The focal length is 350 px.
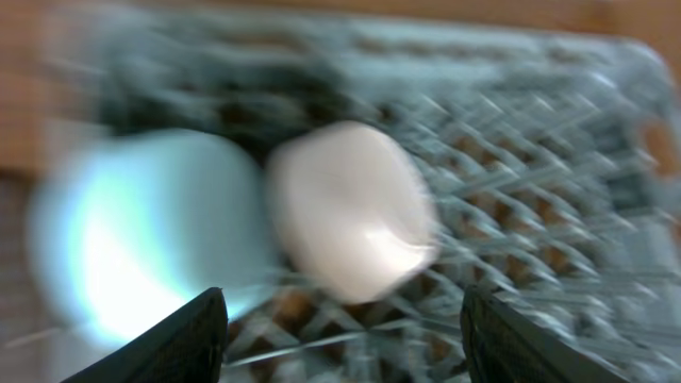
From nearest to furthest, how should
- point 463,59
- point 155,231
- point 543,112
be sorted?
point 155,231 < point 463,59 < point 543,112

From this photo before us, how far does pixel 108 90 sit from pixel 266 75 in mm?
108

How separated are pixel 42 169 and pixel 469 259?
13.83 inches

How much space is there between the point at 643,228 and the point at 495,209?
14.7 cm

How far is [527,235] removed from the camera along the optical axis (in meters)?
0.348

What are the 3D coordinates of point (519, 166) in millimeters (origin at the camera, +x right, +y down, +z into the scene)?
(190, -24, 358)

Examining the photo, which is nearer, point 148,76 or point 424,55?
point 148,76

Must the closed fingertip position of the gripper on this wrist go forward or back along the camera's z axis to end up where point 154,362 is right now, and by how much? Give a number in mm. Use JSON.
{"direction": "back", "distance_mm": 34}

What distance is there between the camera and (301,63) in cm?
25.7

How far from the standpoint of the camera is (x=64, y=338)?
0.225 metres

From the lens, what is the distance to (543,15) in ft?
1.496

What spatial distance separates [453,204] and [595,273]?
0.172 meters

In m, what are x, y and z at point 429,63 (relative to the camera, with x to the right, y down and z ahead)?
(0.077, -0.106, 0.287)

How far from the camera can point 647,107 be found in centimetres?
33.9

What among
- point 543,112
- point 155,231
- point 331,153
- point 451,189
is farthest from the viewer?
point 543,112

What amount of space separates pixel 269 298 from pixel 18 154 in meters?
0.204

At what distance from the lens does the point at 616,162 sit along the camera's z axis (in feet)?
1.187

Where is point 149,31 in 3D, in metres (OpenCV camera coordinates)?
(-0.107, -0.090, 0.195)

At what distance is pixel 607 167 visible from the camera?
36.9 cm

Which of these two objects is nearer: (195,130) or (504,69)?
(195,130)

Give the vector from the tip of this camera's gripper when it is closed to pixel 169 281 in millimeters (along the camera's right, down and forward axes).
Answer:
(-75, 6, 59)

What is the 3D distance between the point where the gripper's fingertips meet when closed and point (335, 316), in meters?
0.188

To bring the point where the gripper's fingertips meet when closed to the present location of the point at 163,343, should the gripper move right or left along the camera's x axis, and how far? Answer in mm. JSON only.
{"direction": "left", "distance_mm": 32}

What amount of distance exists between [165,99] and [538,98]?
1.167 ft

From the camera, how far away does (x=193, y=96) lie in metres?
0.260

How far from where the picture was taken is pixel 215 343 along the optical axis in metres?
0.088

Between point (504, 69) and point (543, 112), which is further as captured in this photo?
point (543, 112)
